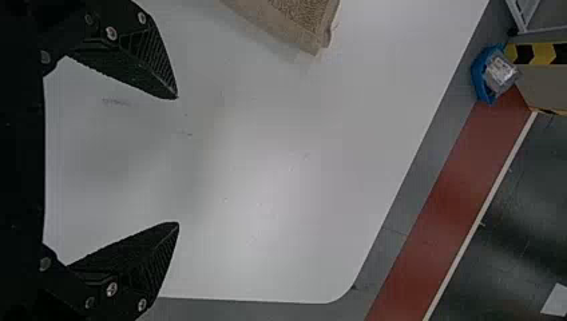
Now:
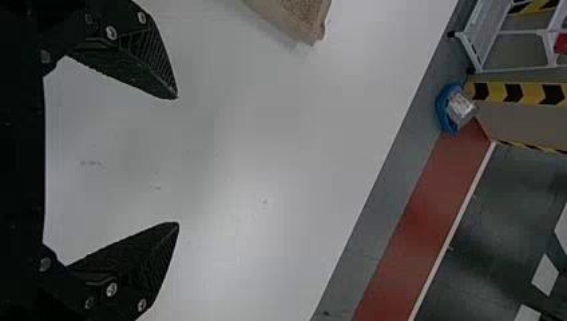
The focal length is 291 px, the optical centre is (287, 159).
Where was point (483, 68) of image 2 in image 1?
[527, 28]
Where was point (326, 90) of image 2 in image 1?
[374, 25]
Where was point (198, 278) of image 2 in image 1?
[233, 241]
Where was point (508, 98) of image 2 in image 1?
[556, 60]
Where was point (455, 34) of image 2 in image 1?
out of view
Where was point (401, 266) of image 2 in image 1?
[430, 243]
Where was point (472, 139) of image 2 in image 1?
[511, 109]
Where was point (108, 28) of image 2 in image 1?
on the gripper
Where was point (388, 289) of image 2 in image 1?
[416, 265]
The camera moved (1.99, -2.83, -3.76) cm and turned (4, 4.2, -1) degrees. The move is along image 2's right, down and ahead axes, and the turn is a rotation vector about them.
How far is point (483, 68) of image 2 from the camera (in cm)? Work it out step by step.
Same point in image 1: (527, 28)
Lens distortion: small
Without the rotation = (527, 28) rotated by (-4, -4.2, 1) degrees = (489, 62)
Parallax in x = 489 - 483 = 6 px, too small to triangulate
Estimated depth ≈ 197.4 cm
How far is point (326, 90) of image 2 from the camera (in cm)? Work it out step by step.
Same point in image 1: (374, 25)
Lens distortion: small
Without the rotation = (374, 25) rotated by (-4, -4.2, 1) degrees = (351, 52)
Parallax in y = 52 - 90 = -38 px
Pixels from centre = 52 - 159 = -107 px
Depth = (focal length × move down - pixels from centre × move ahead) / parallax = (291 × (-2.83) - (-107) × (-3.76)) / (-38) = (-823.53 - 402.32) / (-38) = -1225.85 / (-38) = 32.3 cm
